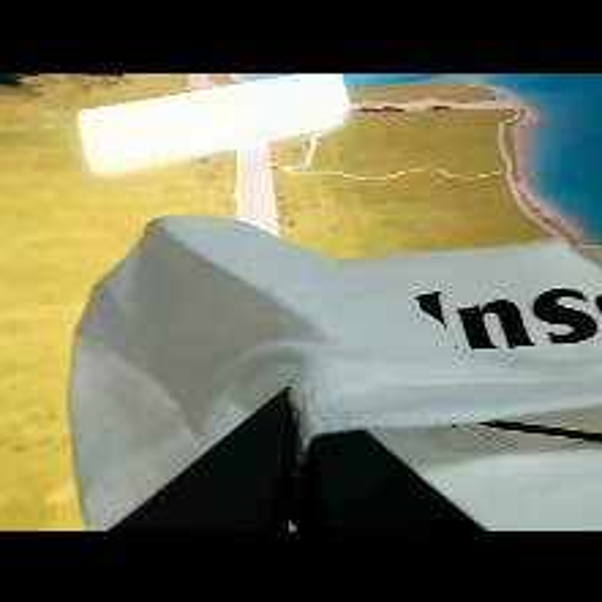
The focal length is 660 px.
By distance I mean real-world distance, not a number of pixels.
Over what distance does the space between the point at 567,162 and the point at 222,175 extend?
316 millimetres

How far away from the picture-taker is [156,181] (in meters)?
0.493

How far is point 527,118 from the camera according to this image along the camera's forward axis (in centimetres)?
59.3

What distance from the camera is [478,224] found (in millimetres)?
572

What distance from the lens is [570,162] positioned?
60.0 cm

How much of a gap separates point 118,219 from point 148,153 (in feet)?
0.185

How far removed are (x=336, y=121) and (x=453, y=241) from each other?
141 mm

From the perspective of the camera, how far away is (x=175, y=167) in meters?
0.499

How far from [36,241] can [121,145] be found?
95mm

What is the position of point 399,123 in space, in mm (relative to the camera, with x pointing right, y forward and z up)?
(82, 557, 149)

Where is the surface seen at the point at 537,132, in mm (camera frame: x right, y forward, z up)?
(211, 594, 151)

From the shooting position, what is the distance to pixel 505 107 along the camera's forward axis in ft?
1.929

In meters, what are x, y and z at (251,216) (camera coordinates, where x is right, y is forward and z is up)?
(-0.038, 0.513, 0.066)

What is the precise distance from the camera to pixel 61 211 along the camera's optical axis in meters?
0.473

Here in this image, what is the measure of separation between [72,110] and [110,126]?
0.029 metres

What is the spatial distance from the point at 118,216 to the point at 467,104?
1.031 ft

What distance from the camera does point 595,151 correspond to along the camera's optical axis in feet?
1.997

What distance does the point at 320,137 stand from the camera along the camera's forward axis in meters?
0.536
